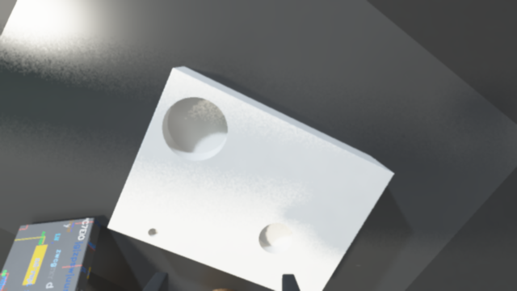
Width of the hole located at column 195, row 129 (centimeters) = 4.0
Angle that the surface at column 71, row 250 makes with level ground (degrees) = 55
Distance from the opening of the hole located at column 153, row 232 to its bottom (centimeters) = 0.6
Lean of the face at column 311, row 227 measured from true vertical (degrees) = 90
